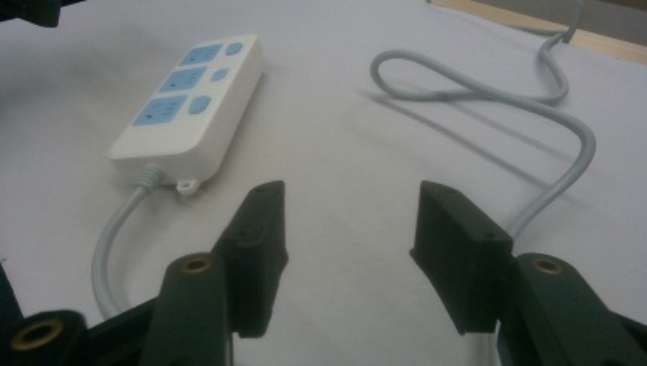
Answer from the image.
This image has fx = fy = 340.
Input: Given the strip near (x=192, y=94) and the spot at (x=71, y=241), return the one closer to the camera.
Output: The spot at (x=71, y=241)
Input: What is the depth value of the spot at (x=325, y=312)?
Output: 18 cm
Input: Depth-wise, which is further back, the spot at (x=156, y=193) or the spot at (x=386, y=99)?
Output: The spot at (x=386, y=99)
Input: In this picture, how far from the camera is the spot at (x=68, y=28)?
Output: 41 cm
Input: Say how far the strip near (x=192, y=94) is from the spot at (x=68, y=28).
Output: 30 cm
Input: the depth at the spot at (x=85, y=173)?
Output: 25 cm
